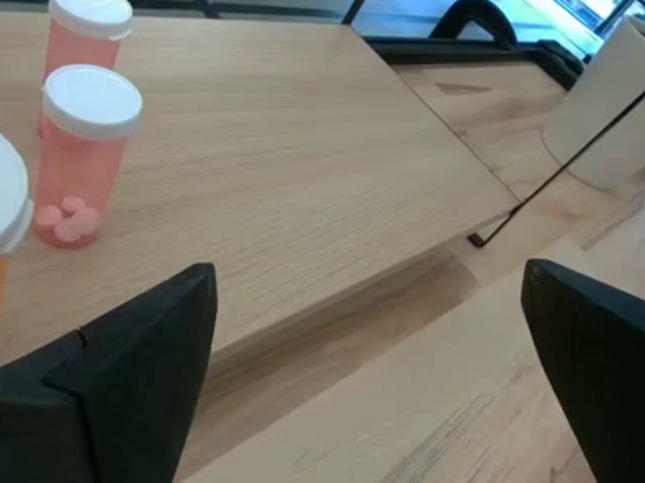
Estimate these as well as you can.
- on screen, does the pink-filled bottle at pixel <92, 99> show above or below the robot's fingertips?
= above
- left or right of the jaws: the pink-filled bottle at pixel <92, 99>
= left
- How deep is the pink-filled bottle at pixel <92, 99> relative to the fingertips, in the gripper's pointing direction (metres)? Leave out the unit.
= 0.052
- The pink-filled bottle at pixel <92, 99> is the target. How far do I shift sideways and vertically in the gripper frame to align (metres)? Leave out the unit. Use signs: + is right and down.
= (-0.075, -0.029)
